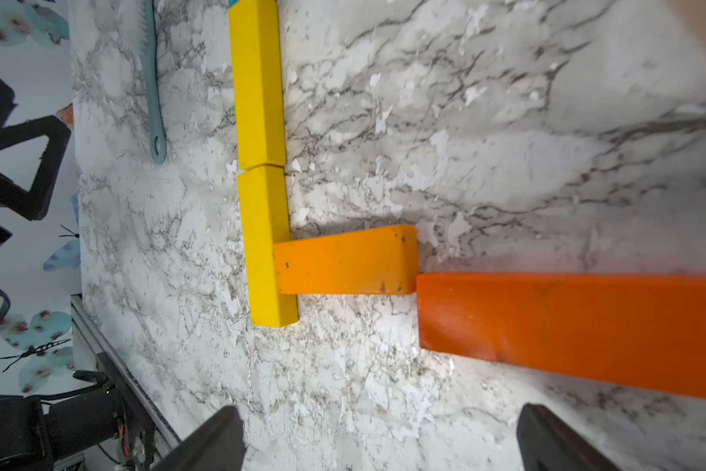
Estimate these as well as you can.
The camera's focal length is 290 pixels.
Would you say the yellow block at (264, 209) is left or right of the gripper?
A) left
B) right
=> A)
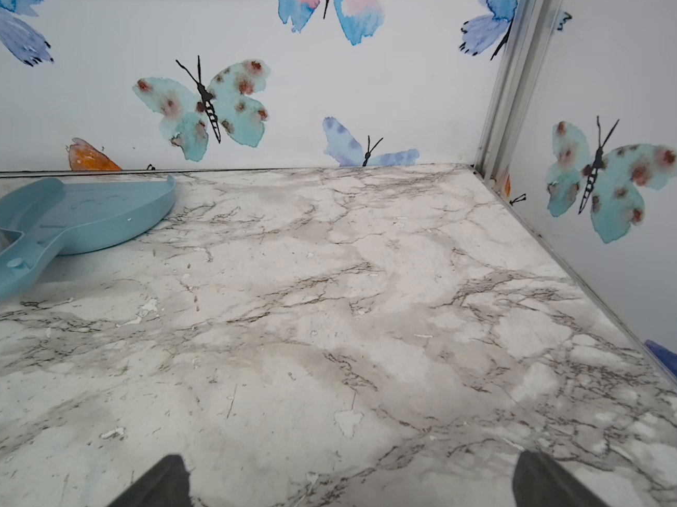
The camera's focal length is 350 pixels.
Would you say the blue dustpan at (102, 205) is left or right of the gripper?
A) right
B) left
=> B)
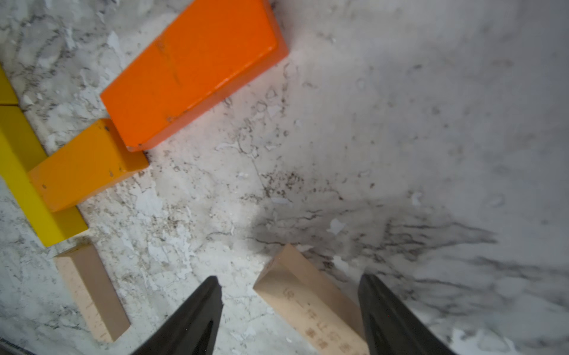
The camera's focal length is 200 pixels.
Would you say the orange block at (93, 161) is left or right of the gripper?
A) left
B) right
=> A)
